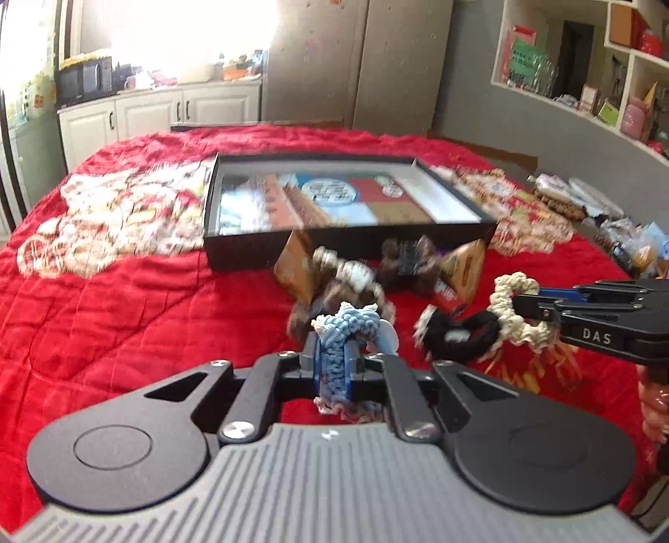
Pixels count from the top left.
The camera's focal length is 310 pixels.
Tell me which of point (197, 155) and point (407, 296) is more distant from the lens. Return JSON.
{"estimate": "point (197, 155)"}
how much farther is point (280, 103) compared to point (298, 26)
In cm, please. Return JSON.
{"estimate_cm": 23.1}
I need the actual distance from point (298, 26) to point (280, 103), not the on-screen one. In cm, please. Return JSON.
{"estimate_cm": 40.4}
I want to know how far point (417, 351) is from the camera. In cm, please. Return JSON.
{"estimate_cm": 21.9}
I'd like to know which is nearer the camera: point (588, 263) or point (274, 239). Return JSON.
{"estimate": "point (274, 239)"}
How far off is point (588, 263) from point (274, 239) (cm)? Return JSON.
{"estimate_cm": 46.8}
